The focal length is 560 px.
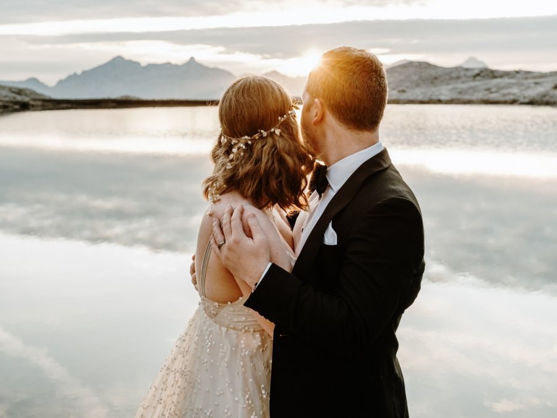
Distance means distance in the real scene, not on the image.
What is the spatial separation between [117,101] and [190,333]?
32.4 meters

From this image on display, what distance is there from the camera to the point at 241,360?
2.09 metres

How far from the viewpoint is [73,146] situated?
1462cm

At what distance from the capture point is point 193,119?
23249mm

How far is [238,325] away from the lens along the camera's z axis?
6.83 feet

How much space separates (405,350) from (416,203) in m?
2.27

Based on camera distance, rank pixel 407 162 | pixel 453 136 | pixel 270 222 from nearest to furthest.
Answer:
pixel 270 222 → pixel 407 162 → pixel 453 136

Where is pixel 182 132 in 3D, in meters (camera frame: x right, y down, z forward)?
(-3.00, -2.38, 17.58)

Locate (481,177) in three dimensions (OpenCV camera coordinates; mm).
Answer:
(3492, -542, 9689)

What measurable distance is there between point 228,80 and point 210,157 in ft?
1.00

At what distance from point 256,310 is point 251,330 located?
453mm

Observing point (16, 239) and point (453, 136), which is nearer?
point (16, 239)

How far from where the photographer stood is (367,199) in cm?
167

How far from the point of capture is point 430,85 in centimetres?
6155

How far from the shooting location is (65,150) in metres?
13.8

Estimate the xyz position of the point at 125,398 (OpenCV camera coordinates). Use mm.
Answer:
(-869, 1076, 3193)

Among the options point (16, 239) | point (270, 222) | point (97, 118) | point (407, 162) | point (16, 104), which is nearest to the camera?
point (270, 222)

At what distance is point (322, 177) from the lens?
1.92 meters

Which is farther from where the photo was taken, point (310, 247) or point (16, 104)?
point (16, 104)

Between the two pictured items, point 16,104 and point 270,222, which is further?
point 16,104

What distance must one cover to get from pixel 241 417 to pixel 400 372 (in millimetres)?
600

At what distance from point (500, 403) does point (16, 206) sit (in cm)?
687

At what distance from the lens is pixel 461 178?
962 cm
